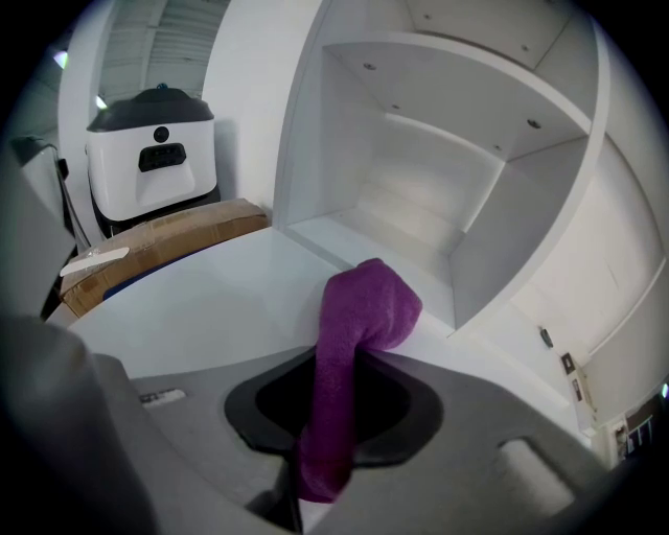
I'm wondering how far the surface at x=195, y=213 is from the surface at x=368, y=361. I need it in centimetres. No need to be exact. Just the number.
54
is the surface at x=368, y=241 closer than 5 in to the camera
No.
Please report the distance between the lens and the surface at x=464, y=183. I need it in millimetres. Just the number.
235
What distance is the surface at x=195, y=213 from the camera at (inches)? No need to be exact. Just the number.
14
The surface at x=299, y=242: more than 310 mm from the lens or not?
No.
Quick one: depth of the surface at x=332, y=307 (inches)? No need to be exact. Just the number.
4
